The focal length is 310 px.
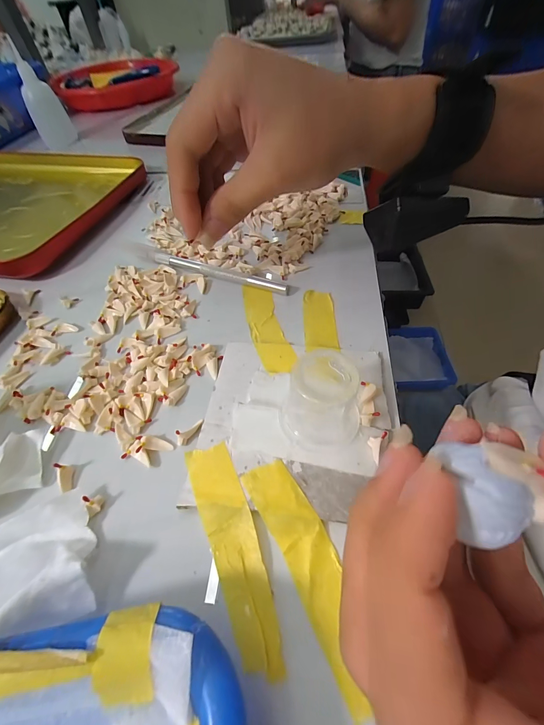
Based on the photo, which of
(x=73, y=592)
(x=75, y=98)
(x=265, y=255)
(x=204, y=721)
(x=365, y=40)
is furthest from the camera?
(x=365, y=40)

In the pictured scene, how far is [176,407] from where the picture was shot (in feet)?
0.55

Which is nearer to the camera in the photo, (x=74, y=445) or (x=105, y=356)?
(x=74, y=445)

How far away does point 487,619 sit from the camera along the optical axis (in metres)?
0.08

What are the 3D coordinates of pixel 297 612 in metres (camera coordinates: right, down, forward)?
(0.009, 0.091, 0.112)

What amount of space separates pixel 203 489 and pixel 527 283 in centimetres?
164.8

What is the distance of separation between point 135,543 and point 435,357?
113.8cm

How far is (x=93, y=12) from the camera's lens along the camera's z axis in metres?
0.74

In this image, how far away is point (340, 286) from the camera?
0.715 ft

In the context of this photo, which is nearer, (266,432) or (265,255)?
(266,432)

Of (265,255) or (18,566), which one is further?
(265,255)

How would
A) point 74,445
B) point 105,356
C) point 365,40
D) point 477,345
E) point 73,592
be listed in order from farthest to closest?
point 477,345 > point 365,40 > point 105,356 > point 74,445 > point 73,592

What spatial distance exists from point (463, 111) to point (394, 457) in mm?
193

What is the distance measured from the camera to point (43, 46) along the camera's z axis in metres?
0.90

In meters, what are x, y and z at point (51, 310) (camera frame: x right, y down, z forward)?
(-0.156, -0.037, 0.220)

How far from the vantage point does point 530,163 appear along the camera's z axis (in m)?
0.21

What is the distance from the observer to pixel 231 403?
0.16 m

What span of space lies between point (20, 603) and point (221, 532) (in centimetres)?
6.8

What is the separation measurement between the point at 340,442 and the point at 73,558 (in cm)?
11.3

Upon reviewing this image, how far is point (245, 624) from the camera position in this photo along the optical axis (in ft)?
0.36

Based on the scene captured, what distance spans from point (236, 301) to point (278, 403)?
0.09m

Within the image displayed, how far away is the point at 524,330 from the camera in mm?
1395

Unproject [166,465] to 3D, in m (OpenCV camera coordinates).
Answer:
(-0.050, 0.049, 0.148)
